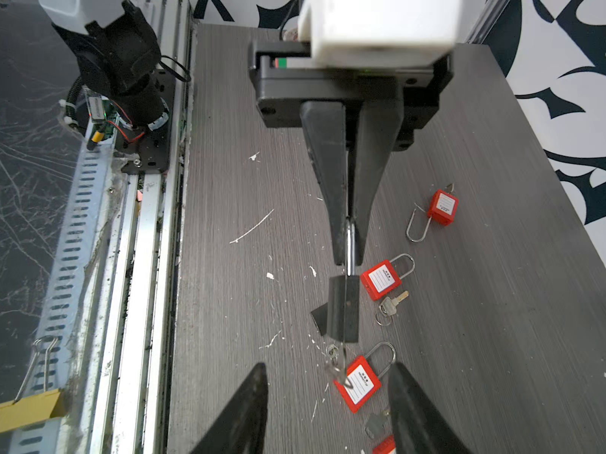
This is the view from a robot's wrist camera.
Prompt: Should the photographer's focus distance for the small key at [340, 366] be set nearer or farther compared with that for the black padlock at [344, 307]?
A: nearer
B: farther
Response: B: farther

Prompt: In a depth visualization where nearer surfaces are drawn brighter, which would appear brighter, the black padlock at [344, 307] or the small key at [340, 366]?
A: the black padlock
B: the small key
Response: A: the black padlock

